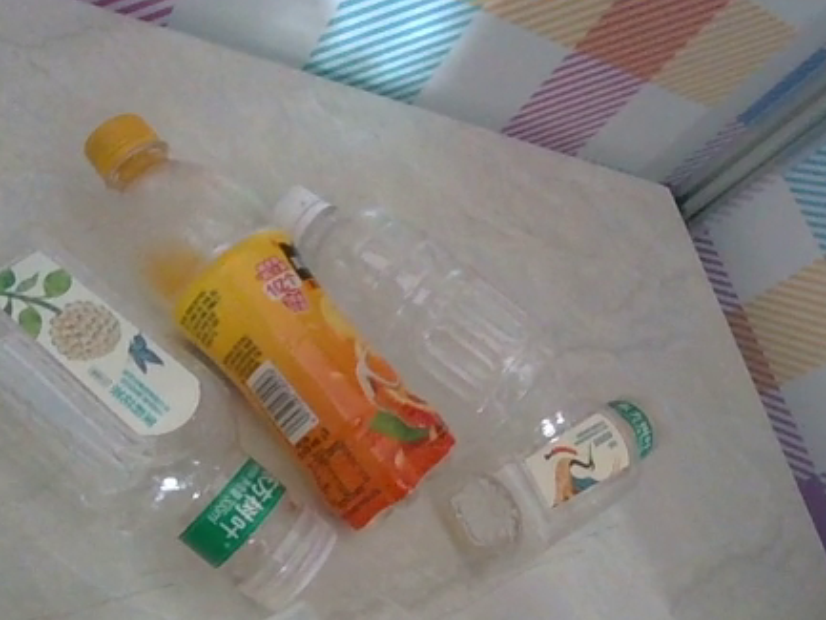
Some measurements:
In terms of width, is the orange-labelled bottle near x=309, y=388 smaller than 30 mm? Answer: Nope.
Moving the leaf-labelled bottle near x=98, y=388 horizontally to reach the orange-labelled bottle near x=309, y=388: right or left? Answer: Right.
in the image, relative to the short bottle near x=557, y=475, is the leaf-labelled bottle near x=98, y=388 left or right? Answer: Left.
